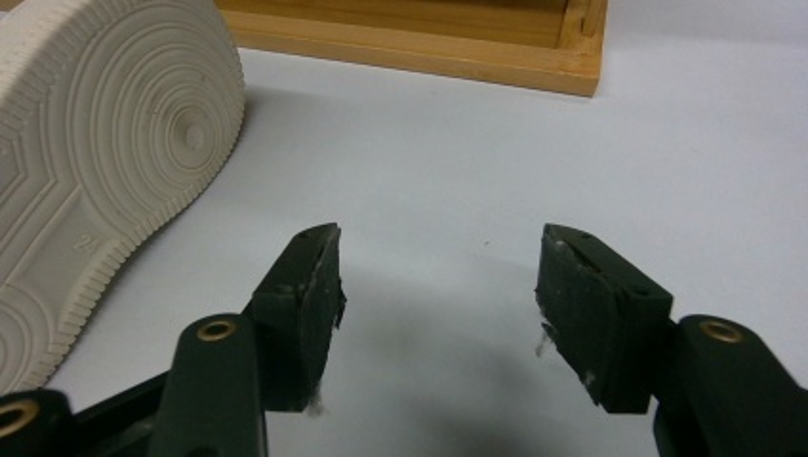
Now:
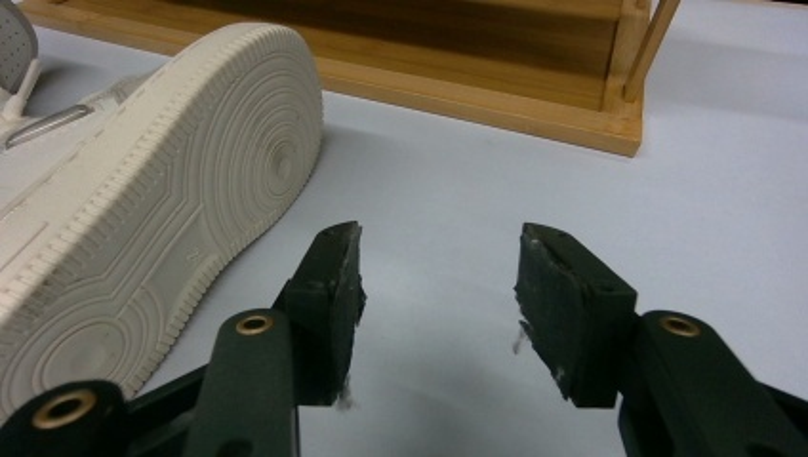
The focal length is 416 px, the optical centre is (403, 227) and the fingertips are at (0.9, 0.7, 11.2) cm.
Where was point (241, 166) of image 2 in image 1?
[129, 138]
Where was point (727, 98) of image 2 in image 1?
[695, 24]
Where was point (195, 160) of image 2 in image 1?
[56, 133]
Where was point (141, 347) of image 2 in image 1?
[25, 350]
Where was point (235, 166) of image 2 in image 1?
[120, 138]
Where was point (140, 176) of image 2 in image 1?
out of view
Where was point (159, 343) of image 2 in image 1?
[51, 344]
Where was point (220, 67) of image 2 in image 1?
[69, 18]
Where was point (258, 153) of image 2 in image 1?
[151, 121]
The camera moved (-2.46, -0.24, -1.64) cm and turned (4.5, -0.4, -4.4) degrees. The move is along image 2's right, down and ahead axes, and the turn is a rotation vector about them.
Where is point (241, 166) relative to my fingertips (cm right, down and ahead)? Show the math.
Match in image 1: (129, 138)
Lens distortion: small
Corrected for the turn = (129, 138) rotated by (-4.5, 0.4, 4.4) degrees = (144, 152)
Parallax in x = 144 - 241 = -97 px
Pixels from centre = 144 - 403 = -259 px
Depth = (focal length * move right - pixels from centre * move ahead) / parallax = (416 * (-2.46) - (-259) * (-1.64)) / (-97) = (-1023.36 - 424.76) / (-97) = -1448.12 / (-97) = 14.9 cm
Right of the camera = (x - centre x) * depth / focal length = (241 - 403) * 14.9 / 416 = -5.8 cm
Down from the camera = (y - centre y) * depth / focal length = (166 - 227) * 14.9 / 416 = -2.2 cm
Offset = (right, down, depth) - fingertips = (-5.8, -2.2, 14.9) - (0.9, 0.7, 11.2) = (-6.7, -2.9, 3.7) cm
Would closing now pinch that exact spot? no
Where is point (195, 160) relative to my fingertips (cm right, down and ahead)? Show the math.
Match in image 1: (56, 133)
Lens distortion: small
Corrected for the turn = (56, 133) rotated by (-4.5, 0.4, 4.4) degrees = (73, 142)
Parallax in x = 73 - 195 = -122 px
Pixels from centre = 73 - 403 = -330 px
Depth = (focal length * move right - pixels from centre * move ahead) / parallax = (416 * (-2.46) - (-330) * (-1.64)) / (-122) = (-1023.36 - 541.2) / (-122) = -1564.56 / (-122) = 12.8 cm
Right of the camera = (x - centre x) * depth / focal length = (195 - 403) * 12.8 / 416 = -6.4 cm
Down from the camera = (y - centre y) * depth / focal length = (160 - 227) * 12.8 / 416 = -2.1 cm
Offset = (right, down, depth) - fingertips = (-6.4, -2.1, 12.8) - (0.9, 0.7, 11.2) = (-7.3, -2.8, 1.6) cm
Would closing now pinch that exact spot? no
